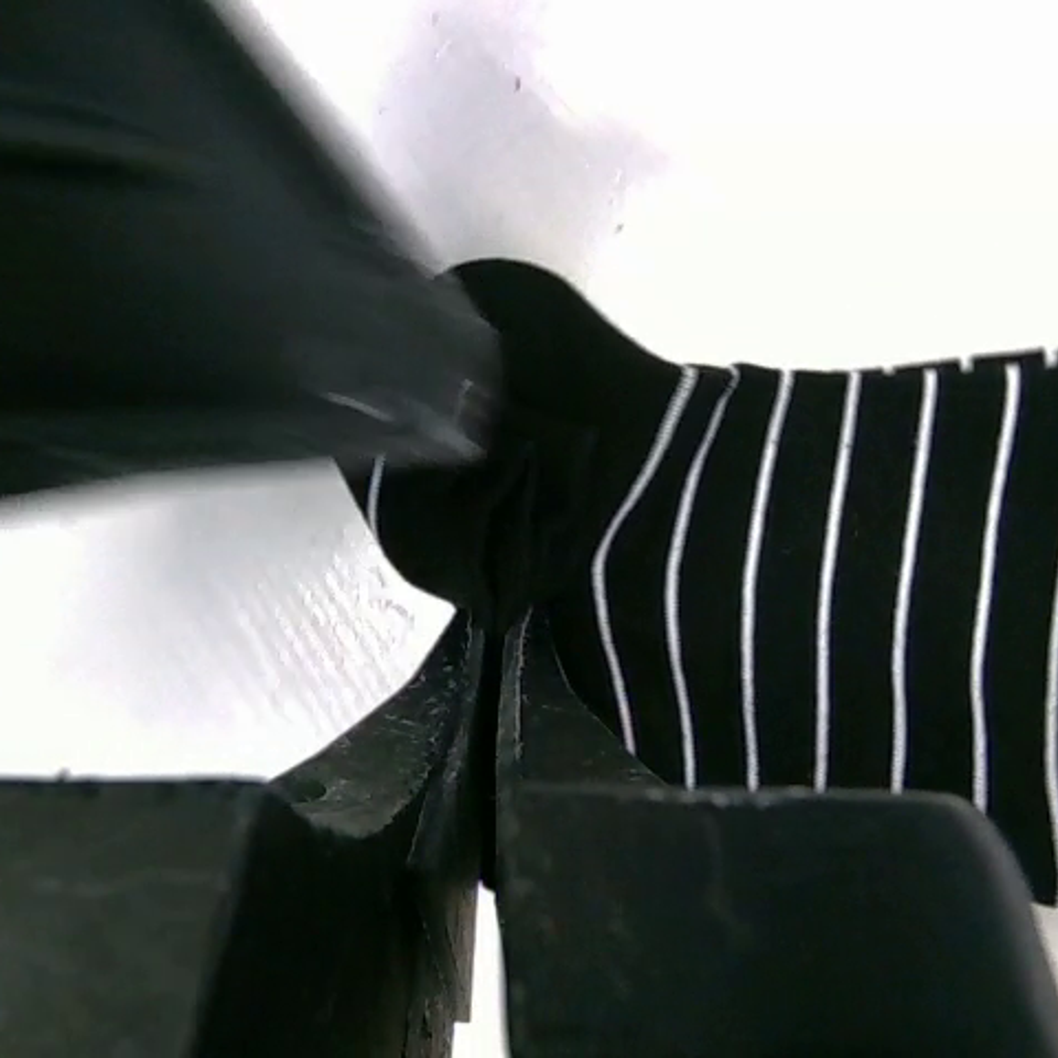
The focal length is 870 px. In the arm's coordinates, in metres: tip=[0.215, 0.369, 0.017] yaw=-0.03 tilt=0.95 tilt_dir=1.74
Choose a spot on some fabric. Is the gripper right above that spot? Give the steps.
Fabric: pixel (937, 574)
Where the gripper would land: (507, 630)
Offset right in the picture ≈ 0.071 m
Offset up in the picture ≈ 0.011 m
Picture right, in the arm's axes = (cos(yaw), sin(yaw)) = (cos(-0.03), sin(-0.03)) = (1.000, -0.030)
Picture up, in the arm's axes = (-sin(yaw), cos(yaw)) = (0.030, 1.000)
Move = offset right · picture right + offset up · picture up = 0.071 · (1.000, -0.030) + 0.011 · (0.030, 1.000) = (0.071, 0.009) m
New position = tip + move = (0.215, 0.369) + (0.071, 0.009) = (0.286, 0.378) m
Distance to move = √(0.071² + 0.009²) = 0.072 m
Lined up (within 0.02 m)? 0.072 ≥ 0.02, so no
